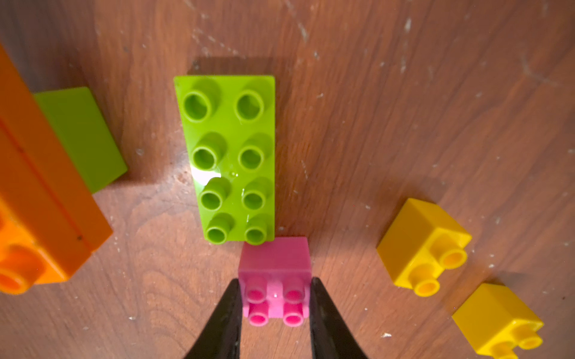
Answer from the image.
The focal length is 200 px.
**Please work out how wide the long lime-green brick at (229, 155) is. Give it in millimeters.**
28 mm

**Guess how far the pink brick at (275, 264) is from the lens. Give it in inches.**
3.4 in

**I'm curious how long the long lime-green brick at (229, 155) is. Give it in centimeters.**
5.7 cm

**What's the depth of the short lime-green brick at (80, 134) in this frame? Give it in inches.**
2.7 in

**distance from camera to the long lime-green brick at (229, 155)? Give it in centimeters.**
7.0 cm

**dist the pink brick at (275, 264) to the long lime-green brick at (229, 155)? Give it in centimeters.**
4.7 cm

